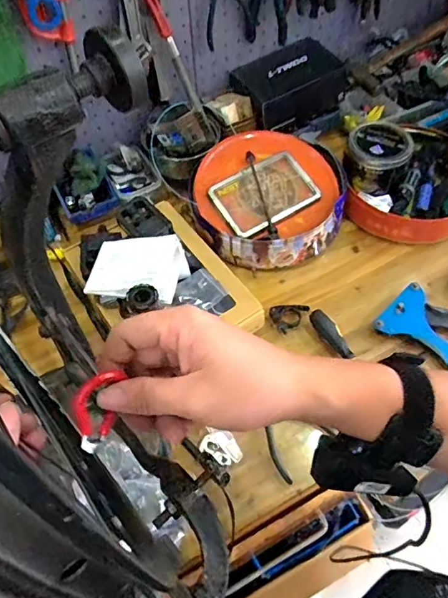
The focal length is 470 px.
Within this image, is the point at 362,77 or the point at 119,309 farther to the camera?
the point at 362,77

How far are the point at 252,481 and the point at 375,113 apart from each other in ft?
2.733

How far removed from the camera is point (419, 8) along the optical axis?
105.2 cm

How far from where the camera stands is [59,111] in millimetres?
311

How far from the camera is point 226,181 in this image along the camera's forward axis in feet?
2.893

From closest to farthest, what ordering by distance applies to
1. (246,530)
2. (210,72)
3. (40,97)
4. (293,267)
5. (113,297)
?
1. (40,97)
2. (246,530)
3. (113,297)
4. (293,267)
5. (210,72)

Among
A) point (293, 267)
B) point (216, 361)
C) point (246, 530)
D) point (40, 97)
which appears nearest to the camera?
point (216, 361)

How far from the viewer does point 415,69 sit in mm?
1083

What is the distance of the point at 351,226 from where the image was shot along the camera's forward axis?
920mm

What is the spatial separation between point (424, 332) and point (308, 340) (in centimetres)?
19.0

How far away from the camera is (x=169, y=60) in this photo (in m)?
0.869

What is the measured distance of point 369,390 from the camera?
0.280 m

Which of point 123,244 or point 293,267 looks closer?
point 123,244

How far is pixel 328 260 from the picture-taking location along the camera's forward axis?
2.885 ft

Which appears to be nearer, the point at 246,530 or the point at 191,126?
the point at 246,530

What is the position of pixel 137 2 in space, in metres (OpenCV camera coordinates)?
(-0.145, -0.497, 0.780)

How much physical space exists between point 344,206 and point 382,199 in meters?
0.103

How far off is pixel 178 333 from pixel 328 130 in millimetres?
885

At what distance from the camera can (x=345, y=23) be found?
39.30 inches

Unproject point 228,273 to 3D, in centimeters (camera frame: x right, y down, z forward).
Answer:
(0.9, -4.4, 80.2)

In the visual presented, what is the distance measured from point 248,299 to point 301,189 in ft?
0.850

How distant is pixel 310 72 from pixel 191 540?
94.5 centimetres

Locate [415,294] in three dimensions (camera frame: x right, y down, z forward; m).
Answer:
(0.331, -0.009, 0.802)
